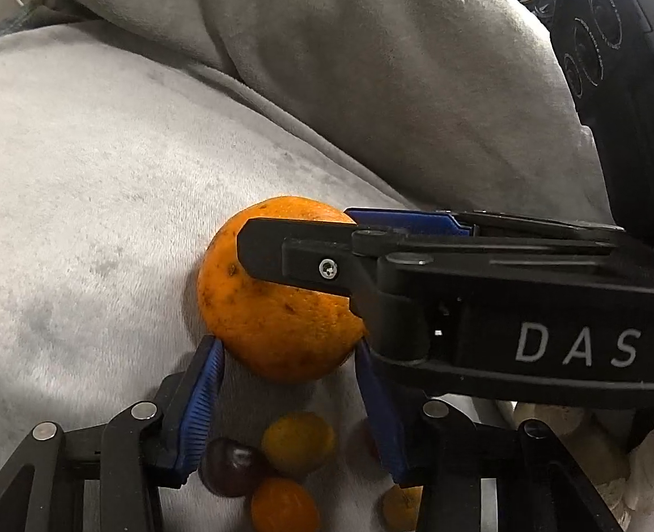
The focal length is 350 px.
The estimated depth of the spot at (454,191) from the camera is 29.3 centimeters.
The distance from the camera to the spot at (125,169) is 14.8 centimeters.
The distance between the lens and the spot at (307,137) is 26.4 centimeters.
